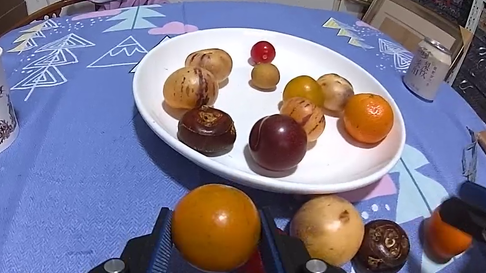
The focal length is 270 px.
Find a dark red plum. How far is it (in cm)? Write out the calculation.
Position in the image: (277, 142)
Opposite edges: (250, 133), (305, 153)
Size in the image = sqrt((305 - 250)^2 + (153 - 133)^2) = 59 px
True size ≈ 4.0 cm
Distance = focal length * true size / size in the image = 270 * 4.0 / 59 = 18.3 cm
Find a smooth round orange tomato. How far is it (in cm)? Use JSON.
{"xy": [216, 228], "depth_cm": 9.8}
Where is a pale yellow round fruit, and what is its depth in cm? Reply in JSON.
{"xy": [327, 230], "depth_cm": 13.3}
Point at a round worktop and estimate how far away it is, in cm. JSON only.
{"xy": [41, 212], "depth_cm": 15.8}
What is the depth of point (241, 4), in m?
0.507
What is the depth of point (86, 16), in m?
0.431
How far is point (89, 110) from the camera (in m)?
0.240
